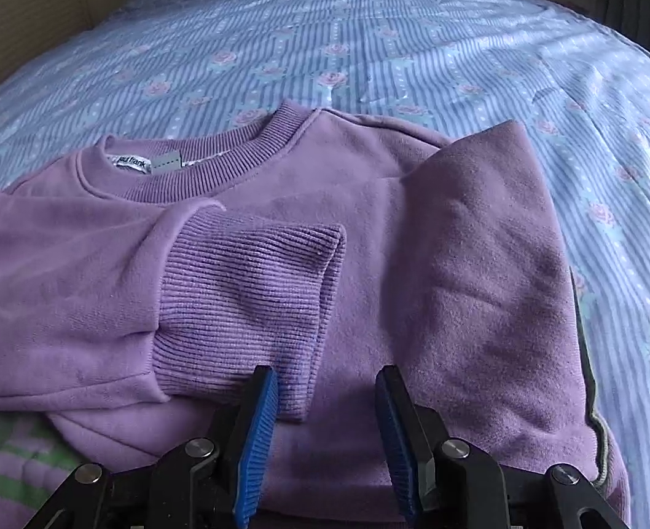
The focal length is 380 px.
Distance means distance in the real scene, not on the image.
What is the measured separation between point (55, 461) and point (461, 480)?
0.467ft

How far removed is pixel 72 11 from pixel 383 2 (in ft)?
6.632

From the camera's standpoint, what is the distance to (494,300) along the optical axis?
0.121m

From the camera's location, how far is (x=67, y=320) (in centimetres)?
10.8

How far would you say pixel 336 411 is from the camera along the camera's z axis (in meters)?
0.115

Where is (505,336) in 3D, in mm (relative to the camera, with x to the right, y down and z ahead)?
(59, 23, 111)

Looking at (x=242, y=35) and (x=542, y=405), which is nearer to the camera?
(x=542, y=405)

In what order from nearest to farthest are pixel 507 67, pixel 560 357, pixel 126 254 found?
pixel 560 357, pixel 126 254, pixel 507 67

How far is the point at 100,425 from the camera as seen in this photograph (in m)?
0.105

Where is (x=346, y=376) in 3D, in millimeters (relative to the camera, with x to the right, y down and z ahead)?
(7, 37, 122)

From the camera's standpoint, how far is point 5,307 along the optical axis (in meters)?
0.114

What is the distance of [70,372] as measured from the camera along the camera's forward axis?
0.338 feet

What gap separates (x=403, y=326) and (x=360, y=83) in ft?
0.626

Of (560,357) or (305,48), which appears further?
(305,48)

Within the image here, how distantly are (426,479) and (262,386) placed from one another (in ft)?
0.168

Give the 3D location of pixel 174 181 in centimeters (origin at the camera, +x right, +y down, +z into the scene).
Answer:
(-8.0, -4.5, 18.8)

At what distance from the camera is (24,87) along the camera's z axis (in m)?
0.436

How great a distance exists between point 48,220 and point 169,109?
12.4 cm

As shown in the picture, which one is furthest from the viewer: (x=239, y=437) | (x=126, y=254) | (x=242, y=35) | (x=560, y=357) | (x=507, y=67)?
(x=242, y=35)

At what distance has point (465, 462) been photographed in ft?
0.224

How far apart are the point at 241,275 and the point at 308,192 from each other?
68mm

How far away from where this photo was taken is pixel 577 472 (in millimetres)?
61

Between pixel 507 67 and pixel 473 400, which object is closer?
pixel 473 400
